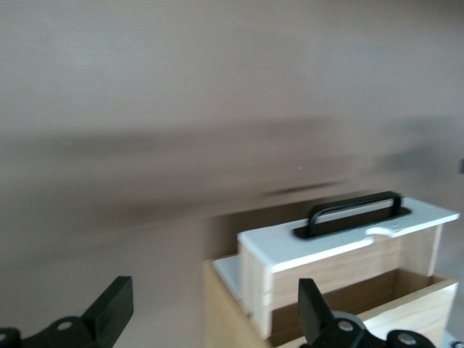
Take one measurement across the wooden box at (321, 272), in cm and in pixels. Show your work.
Real span ≈ 39.0 cm
Opposite edges: (204, 274), (437, 272)
Span in the image = √((437 − 204)² + (274 − 272)²) = 233 px
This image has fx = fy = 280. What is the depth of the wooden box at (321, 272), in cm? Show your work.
Depth = focal length × real span / span in the image = 280 × 39.0 / 233 = 46.9 cm
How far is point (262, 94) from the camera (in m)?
0.440
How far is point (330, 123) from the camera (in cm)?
51.6
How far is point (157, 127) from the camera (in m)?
0.384
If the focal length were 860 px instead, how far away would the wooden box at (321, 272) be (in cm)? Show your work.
Depth = focal length × real span / span in the image = 860 × 39.0 / 233 = 143.9 cm
